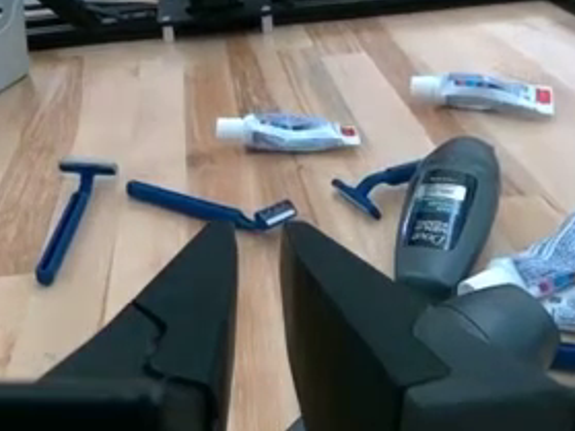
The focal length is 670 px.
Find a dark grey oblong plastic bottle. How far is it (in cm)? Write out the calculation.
Pixel: (448, 215)
Edges: (406, 201), (490, 229)
Apparent size = √((490 - 406)² + (229 - 201)²) = 89 px
Physical size ≈ 4.2 cm
Distance from the camera = focal length · physical size / apparent size = 670 · 4.2 / 89 = 31.6 cm
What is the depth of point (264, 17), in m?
0.73
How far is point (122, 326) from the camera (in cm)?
7.0
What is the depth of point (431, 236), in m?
0.33
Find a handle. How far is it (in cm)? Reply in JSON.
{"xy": [163, 199], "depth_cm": 43.0}
